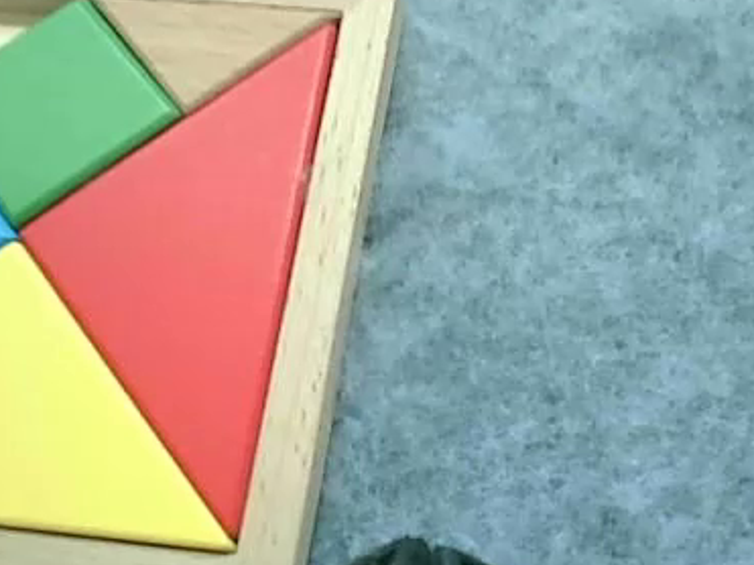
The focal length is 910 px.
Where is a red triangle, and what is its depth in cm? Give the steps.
Pixel: (169, 250)
Edge pixels: (25, 229), (287, 281)
Apparent size = √((287 − 25)² + (281 − 229)²) = 267 px
True size ≈ 4.6 cm
Depth = focal length × true size / apparent size = 910 × 4.6 / 267 = 15.7 cm
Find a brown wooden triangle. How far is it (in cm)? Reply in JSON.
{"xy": [196, 47], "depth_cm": 16.8}
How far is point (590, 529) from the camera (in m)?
0.149
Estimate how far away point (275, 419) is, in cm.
14.8
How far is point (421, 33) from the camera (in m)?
0.178
